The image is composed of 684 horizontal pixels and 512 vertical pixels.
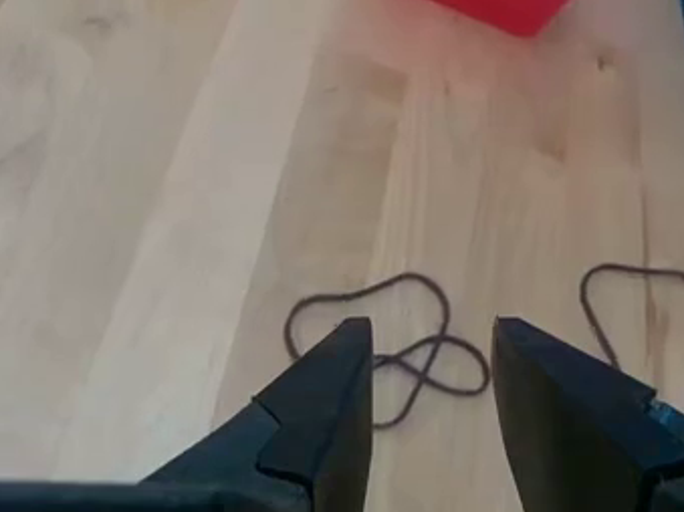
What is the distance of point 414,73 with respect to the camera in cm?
34.0

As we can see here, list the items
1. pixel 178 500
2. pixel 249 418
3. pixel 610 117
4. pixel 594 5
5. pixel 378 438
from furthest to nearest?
pixel 594 5
pixel 610 117
pixel 378 438
pixel 249 418
pixel 178 500

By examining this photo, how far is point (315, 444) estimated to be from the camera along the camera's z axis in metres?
0.07

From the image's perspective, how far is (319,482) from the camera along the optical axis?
62 millimetres

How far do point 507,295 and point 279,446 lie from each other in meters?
0.25

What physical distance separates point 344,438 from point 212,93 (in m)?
0.26

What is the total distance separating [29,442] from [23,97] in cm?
14.3

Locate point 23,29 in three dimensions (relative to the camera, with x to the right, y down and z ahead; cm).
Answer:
(-14.1, -10.1, 29.4)

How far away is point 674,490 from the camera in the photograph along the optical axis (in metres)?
0.06

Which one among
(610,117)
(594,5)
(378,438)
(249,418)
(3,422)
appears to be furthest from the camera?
(594,5)

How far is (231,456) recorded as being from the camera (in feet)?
0.21

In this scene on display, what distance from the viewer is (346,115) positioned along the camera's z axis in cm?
31.8

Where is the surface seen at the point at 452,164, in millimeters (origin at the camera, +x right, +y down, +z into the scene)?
(55, -46, 322)

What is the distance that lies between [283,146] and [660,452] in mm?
256

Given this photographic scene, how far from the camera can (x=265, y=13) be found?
33.2 centimetres

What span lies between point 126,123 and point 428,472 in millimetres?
194

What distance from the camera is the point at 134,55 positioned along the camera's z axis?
0.991ft

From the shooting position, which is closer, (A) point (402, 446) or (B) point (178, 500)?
(B) point (178, 500)

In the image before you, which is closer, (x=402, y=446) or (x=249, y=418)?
(x=249, y=418)

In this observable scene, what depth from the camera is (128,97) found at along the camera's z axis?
292 millimetres

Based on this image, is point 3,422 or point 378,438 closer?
point 3,422

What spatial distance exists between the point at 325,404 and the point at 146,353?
0.19 meters

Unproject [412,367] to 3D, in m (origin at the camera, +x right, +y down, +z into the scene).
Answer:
(0.029, 0.046, 0.270)
